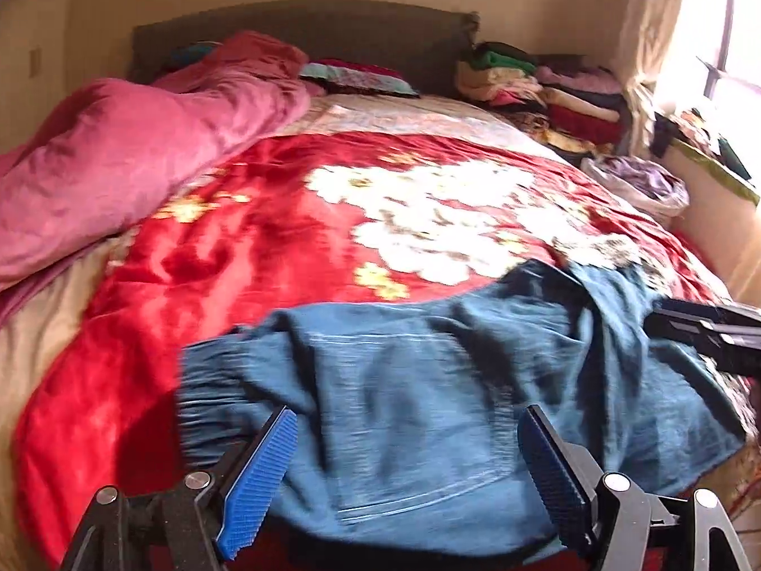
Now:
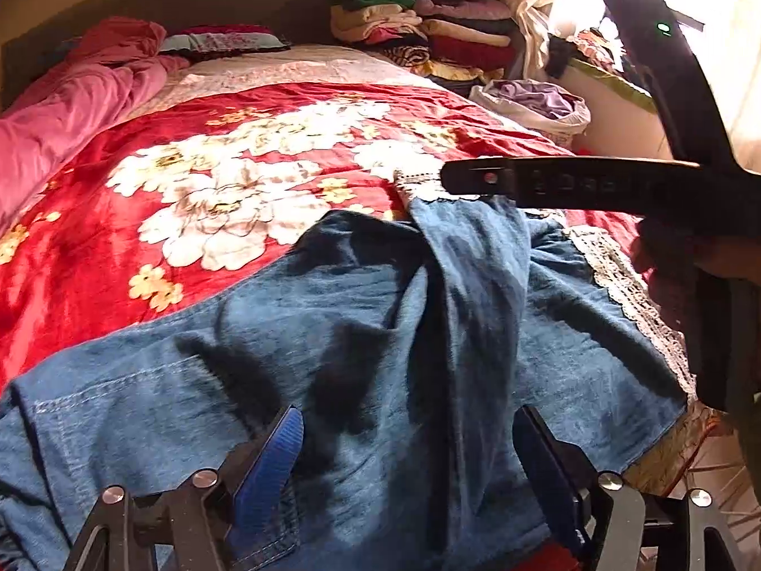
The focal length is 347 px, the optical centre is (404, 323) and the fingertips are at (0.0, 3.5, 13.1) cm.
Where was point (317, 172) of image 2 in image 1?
[495, 225]
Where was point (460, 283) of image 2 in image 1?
[614, 324]
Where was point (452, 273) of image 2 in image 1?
[608, 316]
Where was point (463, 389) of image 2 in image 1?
[613, 391]
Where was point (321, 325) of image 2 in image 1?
[537, 330]
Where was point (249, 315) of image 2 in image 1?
[482, 315]
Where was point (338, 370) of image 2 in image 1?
[550, 359]
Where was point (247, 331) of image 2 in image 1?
[489, 324]
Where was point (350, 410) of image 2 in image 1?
[550, 387]
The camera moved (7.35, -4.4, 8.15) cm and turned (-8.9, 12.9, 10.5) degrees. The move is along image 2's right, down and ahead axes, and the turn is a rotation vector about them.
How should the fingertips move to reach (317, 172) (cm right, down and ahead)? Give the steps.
Match in image 1: (495, 225)
Lens distortion: too large to triangulate
Estimated depth ≈ 29.8 cm
Right of the camera ≈ -8.2 cm
Down from the camera ≈ -14.3 cm
From the fingertips = (right, down, depth) - fingertips = (-8.2, -14.3, 29.8) - (0.0, 3.5, 13.1) = (-8.2, -17.8, 16.7) cm
Between the fingers? no
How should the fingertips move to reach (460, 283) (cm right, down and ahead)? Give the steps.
Match in image 1: (614, 324)
Lens distortion: too large to triangulate
Estimated depth ≈ 19.5 cm
Right of the camera = (x - centre x) · depth / focal length = (460 - 404) · 19.5 / 347 = 3.1 cm
Down from the camera = (y - centre y) · depth / focal length = (283 - 323) · 19.5 / 347 = -2.2 cm
From the fingertips = (right, down, depth) - fingertips = (3.1, -2.2, 19.5) - (0.0, 3.5, 13.1) = (3.1, -5.7, 6.4) cm
Between the fingers? no
